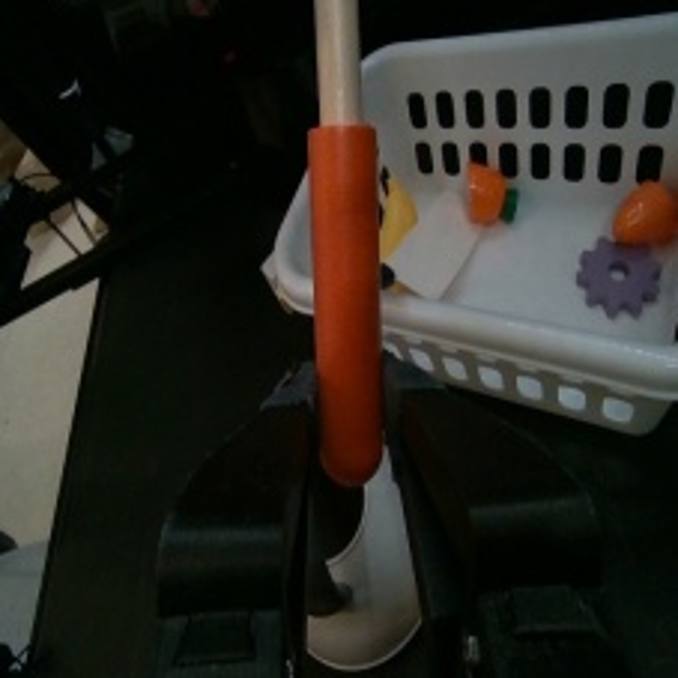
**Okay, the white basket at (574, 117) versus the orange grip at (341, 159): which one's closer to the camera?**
the orange grip

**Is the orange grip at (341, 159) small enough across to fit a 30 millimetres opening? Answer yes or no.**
yes

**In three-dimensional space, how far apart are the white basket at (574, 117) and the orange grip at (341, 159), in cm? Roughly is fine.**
32 centimetres

